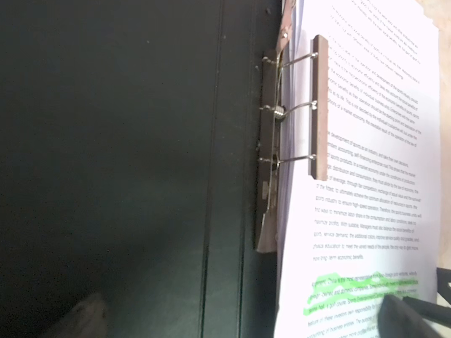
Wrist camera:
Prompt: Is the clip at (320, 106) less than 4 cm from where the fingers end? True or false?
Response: false

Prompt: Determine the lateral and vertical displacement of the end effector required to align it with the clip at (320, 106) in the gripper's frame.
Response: right: 4.2 cm and up: 4.2 cm

